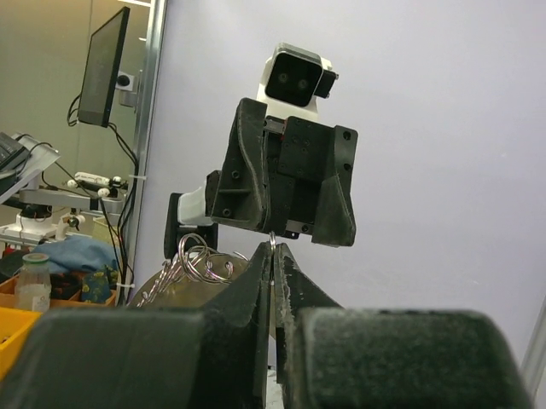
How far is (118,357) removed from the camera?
31mm

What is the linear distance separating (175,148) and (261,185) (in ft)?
1.978

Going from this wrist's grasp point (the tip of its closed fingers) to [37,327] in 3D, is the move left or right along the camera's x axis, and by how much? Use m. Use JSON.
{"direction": "left", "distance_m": 0.024}

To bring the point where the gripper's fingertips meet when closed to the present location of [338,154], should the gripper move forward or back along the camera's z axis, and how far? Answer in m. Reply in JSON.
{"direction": "forward", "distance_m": 0.116}

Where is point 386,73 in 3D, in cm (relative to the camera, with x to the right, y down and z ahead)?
(24.1, -29.5, 72.7)

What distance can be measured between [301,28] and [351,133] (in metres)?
0.544

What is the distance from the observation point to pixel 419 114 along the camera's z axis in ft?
2.429

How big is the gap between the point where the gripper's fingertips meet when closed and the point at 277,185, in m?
0.130

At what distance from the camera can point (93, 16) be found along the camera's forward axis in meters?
2.166

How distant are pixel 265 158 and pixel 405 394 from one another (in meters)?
0.213

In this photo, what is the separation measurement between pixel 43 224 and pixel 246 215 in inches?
51.92

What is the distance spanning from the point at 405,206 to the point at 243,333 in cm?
79.1

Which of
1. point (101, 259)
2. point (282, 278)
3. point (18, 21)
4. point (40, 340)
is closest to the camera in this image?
point (40, 340)

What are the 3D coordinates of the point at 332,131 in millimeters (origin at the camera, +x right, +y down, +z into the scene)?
(48, -65, 283)

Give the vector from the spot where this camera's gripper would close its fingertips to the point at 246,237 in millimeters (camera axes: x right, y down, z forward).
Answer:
(-69, 51, 649)

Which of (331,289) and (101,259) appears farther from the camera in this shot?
(101,259)

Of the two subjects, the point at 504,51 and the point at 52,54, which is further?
the point at 52,54

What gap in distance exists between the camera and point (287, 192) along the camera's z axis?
10.82 inches

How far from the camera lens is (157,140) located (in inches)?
29.72

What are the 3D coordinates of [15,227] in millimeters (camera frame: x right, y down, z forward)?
(-938, 68, 1189)

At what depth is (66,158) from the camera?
7.610 feet

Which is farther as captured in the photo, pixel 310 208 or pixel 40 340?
pixel 310 208

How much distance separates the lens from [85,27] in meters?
2.183

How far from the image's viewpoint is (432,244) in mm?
788

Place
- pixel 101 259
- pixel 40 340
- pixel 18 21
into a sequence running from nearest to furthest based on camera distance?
pixel 40 340 → pixel 101 259 → pixel 18 21

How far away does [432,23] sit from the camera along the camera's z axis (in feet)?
2.326

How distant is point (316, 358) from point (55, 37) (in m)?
2.851
